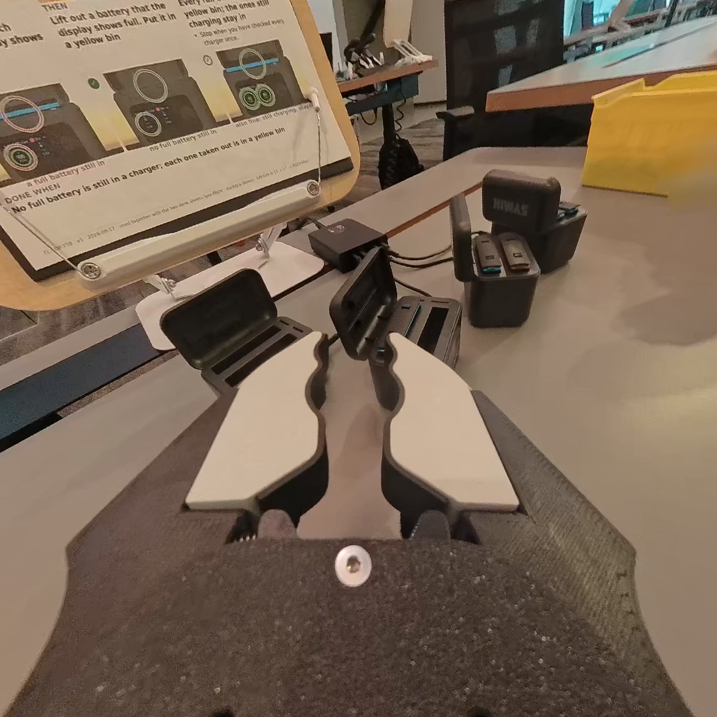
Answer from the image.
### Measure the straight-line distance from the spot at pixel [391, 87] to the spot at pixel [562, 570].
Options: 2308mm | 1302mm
2308mm

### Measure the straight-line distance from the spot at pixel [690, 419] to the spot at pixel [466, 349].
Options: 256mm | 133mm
133mm

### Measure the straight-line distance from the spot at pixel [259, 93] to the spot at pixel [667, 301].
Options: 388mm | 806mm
388mm

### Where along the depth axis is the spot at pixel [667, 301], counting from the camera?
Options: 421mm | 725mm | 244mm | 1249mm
244mm

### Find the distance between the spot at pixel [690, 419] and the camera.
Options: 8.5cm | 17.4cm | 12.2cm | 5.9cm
17.4cm

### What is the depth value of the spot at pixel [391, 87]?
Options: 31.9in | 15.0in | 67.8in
67.8in

